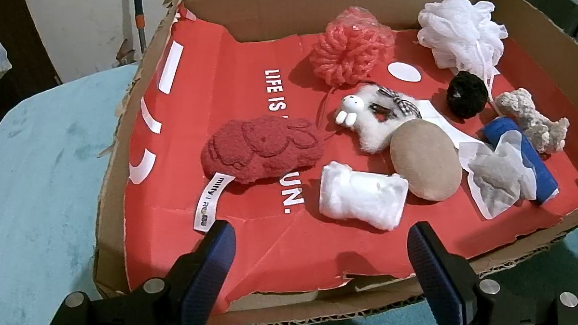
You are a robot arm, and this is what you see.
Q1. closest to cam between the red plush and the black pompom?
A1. The red plush

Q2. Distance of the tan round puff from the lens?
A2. 16.8 cm

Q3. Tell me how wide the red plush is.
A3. 3.6 cm

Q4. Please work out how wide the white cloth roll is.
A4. 2.6 cm

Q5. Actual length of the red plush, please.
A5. 7.1 cm

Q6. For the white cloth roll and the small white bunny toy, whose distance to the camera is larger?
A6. The small white bunny toy

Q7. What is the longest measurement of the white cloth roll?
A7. 4.6 cm

